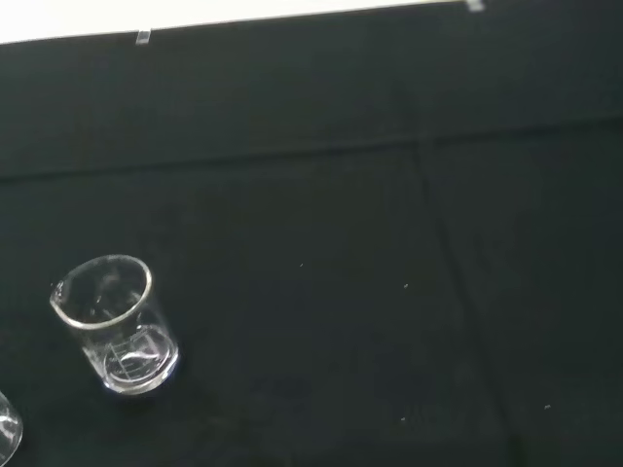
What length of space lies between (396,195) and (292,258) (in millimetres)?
136

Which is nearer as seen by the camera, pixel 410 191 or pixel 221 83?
pixel 410 191

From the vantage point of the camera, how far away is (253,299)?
531 mm

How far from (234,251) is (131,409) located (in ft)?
0.57

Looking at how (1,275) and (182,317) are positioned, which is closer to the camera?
(182,317)

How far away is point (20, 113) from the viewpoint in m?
0.76

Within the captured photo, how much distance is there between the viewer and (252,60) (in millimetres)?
828

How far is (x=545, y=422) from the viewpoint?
17.15 inches

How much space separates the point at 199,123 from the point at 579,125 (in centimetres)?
44.5

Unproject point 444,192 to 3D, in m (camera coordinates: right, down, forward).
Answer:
(0.135, -0.044, 0.617)

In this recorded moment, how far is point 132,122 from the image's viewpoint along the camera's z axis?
0.74 meters

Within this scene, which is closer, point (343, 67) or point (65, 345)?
point (65, 345)

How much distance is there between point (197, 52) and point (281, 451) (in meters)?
0.61

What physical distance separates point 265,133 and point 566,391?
42.7cm

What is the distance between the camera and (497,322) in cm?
49.9

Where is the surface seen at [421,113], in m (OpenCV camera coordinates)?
(0.130, -0.146, 0.719)

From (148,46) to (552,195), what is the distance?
59.7 centimetres

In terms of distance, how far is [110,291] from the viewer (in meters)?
0.46

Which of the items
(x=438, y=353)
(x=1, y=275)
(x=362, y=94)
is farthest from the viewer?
(x=362, y=94)

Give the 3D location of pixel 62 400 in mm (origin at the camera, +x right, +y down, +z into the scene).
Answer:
(-197, 131, 471)

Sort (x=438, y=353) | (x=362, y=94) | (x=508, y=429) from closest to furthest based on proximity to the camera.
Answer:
(x=508, y=429)
(x=438, y=353)
(x=362, y=94)

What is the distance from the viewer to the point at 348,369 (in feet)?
1.56

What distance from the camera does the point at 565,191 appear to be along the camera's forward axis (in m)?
0.61
